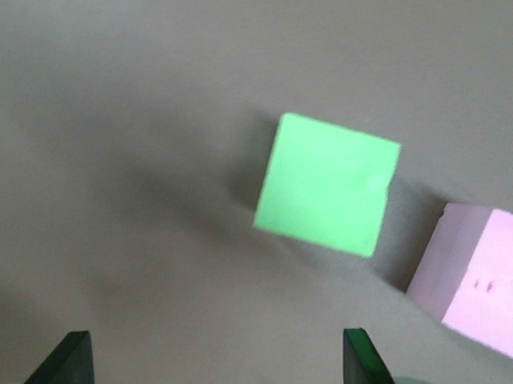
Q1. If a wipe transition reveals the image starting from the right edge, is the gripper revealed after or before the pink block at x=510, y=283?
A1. after

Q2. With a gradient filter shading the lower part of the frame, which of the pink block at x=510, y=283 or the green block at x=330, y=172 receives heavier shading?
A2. the pink block

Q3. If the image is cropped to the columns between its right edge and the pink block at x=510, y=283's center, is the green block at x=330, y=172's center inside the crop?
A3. no

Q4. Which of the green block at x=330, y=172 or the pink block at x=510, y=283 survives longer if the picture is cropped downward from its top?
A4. the pink block

